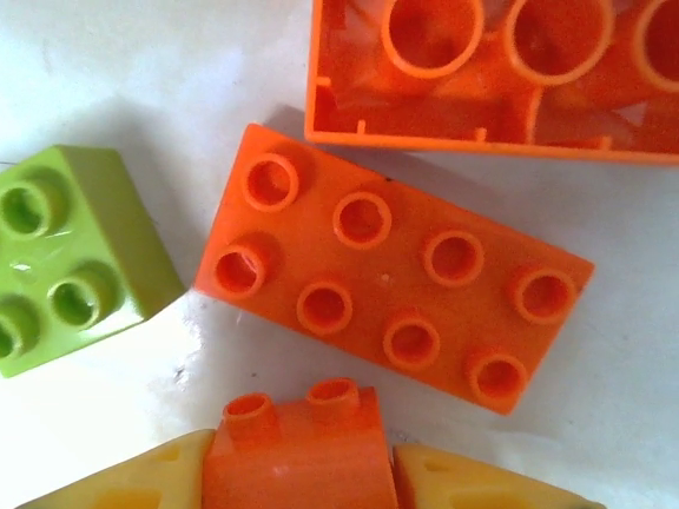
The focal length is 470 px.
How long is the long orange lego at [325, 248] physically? Approximately 6cm.
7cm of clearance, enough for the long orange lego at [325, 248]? yes
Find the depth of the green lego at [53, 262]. Around 8cm.
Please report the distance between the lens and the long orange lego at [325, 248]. Approximately 8cm.
